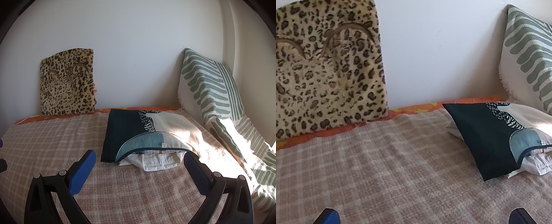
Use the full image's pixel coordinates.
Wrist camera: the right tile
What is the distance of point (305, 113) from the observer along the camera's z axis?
1.498 feet

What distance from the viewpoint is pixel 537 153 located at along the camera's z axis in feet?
1.150

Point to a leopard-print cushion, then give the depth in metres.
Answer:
(316,68), 0.464 metres

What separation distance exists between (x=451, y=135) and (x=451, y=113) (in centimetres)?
5.8

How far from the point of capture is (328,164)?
355 mm

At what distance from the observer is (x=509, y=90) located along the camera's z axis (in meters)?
0.758

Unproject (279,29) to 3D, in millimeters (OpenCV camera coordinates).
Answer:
(-337, -227, 396)

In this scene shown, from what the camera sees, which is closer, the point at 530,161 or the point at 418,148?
the point at 530,161

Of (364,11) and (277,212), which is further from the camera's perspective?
(364,11)

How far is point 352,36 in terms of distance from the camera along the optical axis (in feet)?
1.560

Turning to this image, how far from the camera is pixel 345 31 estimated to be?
46.7cm

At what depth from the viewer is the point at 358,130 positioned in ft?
1.528

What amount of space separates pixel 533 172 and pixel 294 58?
23.43 inches

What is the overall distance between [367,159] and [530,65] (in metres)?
0.700

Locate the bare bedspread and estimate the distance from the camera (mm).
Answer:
(396, 182), 318 mm

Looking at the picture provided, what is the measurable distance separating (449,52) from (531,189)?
546 millimetres

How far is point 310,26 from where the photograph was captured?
434 mm

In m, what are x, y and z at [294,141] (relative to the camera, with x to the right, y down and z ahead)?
(-0.297, 0.059, 0.433)

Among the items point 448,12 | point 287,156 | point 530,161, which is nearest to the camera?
point 530,161
